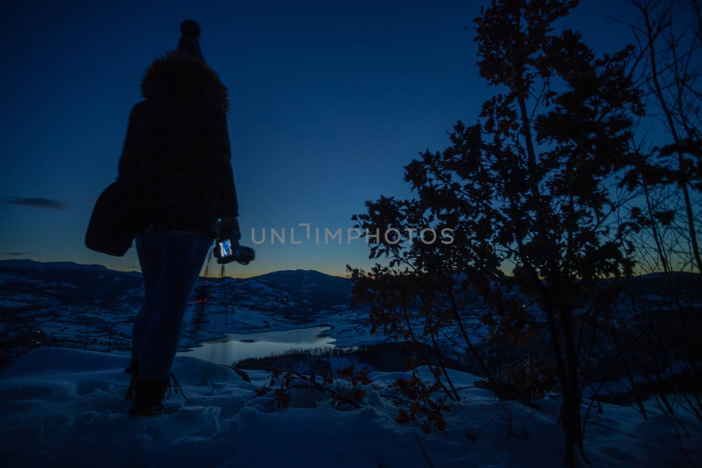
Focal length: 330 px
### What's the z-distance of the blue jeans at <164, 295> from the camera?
137 centimetres.

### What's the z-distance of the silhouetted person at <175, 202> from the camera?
142 centimetres.

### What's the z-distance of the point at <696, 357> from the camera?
150 centimetres.

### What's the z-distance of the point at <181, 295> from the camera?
140 centimetres.

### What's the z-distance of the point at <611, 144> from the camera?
131 centimetres.

